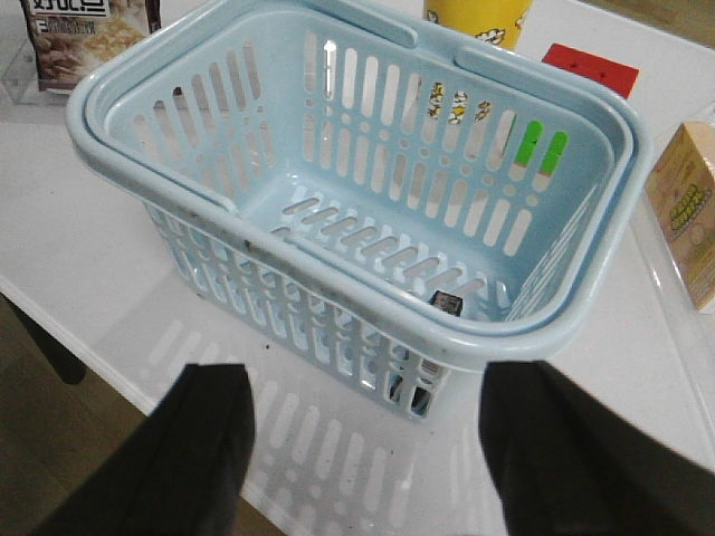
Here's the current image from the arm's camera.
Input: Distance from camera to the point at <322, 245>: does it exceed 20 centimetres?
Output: Yes
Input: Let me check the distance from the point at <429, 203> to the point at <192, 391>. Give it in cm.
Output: 40.1
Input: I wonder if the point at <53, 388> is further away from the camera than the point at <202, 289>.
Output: Yes
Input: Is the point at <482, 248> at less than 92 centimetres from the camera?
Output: Yes
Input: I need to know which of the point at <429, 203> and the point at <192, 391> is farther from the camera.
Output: point at <429, 203>
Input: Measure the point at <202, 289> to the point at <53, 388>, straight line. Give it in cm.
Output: 98.3
